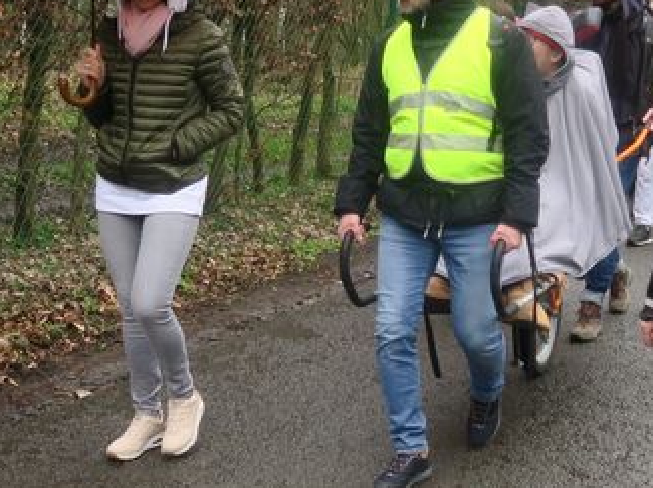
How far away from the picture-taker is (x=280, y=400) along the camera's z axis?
225 inches

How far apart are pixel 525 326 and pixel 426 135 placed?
5.88 ft

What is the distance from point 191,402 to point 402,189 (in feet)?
4.42

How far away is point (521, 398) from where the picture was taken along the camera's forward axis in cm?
573

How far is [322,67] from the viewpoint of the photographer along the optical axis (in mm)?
11319

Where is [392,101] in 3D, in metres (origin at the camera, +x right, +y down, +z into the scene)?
(0.27, -0.56, 4.54)

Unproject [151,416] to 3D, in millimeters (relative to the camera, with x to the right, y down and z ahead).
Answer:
(-736, 742, 5005)

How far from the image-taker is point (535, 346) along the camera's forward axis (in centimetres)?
597

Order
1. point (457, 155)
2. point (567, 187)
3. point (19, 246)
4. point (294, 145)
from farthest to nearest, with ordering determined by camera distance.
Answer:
point (294, 145)
point (19, 246)
point (567, 187)
point (457, 155)

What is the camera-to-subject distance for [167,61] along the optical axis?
180 inches

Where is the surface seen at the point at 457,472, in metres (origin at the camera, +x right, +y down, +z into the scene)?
(0.55, 0.96, 4.75)

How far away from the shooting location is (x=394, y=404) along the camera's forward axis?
455cm

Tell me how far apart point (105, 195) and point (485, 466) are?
1917 millimetres

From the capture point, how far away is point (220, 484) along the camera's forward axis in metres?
4.64

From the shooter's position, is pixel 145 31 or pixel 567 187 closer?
pixel 145 31

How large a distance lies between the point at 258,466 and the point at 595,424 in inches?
64.8

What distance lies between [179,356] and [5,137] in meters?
3.51

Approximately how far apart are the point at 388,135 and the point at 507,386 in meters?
1.88

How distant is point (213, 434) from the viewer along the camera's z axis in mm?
5215

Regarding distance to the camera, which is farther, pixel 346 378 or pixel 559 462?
pixel 346 378

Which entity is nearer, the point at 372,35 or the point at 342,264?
the point at 342,264

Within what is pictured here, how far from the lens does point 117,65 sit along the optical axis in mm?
4640

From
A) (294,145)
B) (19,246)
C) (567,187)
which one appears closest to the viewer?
(567,187)
